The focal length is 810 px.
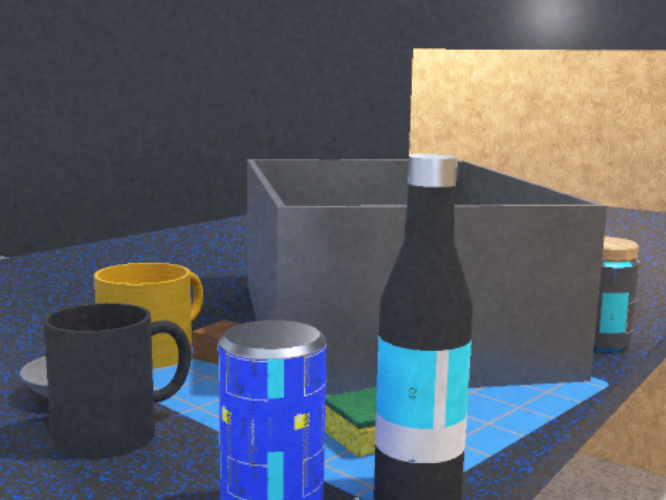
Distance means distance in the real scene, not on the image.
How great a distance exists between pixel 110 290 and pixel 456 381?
392 millimetres

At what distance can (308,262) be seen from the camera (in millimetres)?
692

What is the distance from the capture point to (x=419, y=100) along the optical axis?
2.127m

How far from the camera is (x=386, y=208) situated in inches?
27.28

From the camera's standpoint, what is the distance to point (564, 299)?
0.739 meters

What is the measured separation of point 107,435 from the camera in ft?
1.956

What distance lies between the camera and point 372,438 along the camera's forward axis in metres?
0.602

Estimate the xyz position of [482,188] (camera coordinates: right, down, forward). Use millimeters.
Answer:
(191, -79, 1030)

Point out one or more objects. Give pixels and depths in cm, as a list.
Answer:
- mug (105,378): 58.7 cm
- can (271,426): 47.7 cm
- bottle (423,355): 49.4 cm

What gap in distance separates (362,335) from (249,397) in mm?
250

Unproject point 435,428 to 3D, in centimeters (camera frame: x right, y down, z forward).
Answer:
(6.4, 11.2, 50.4)

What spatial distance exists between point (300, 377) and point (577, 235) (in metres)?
0.360

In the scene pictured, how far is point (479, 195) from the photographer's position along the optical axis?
1040 mm

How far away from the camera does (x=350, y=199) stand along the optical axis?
3.574ft
